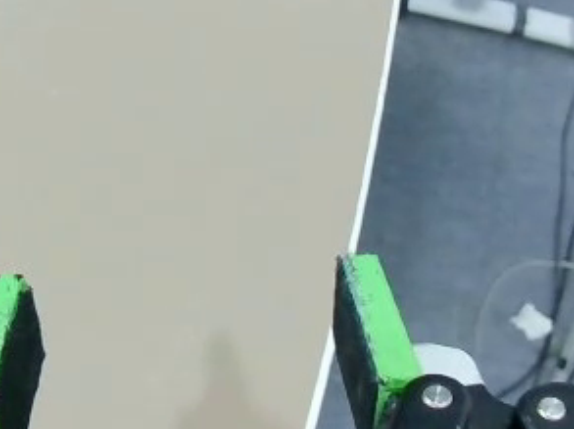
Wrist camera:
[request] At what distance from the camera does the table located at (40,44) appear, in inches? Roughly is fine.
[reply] approx. 14 in
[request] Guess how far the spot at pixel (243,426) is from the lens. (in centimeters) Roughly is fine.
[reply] approx. 31 cm
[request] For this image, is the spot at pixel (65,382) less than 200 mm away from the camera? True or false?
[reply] false
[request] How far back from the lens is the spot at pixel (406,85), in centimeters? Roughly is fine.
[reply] approx. 128 cm
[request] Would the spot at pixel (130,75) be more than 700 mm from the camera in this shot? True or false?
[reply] false
